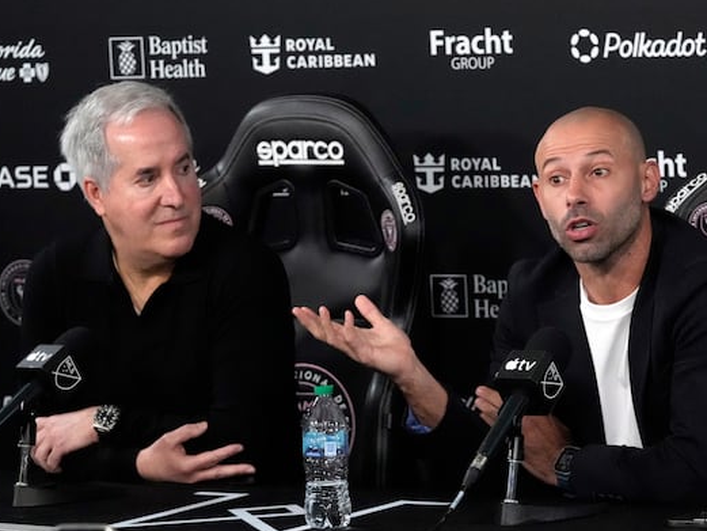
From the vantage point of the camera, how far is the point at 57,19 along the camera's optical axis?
28.6 feet

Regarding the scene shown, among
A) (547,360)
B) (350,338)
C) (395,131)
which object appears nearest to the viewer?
(547,360)

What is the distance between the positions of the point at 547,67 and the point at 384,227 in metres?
0.82

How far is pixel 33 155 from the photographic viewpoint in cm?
884

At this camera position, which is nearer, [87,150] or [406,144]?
[87,150]

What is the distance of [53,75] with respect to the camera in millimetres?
8743

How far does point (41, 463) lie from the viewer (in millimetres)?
6286

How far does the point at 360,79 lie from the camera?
8.04m

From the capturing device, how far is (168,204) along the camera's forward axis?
645 centimetres

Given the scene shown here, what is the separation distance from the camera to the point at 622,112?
7.55 m

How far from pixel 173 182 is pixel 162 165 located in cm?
4

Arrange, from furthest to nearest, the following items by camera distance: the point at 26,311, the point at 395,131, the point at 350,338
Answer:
the point at 395,131, the point at 26,311, the point at 350,338

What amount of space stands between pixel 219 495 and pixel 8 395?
355 cm

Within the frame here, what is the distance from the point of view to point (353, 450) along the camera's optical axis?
7569 mm

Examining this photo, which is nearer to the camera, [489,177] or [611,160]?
[611,160]

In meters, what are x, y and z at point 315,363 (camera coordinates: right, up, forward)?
(-0.09, -0.23, 7.27)

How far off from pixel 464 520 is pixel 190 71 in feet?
11.8

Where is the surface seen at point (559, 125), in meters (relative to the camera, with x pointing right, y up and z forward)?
(0.42, 0.28, 6.20)

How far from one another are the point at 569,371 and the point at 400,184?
979 millimetres

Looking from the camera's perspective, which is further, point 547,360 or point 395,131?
point 395,131

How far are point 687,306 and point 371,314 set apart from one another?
2.00ft

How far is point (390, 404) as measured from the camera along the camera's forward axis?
7.06m

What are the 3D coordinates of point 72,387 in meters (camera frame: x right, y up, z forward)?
(-0.49, -0.21, 5.33)
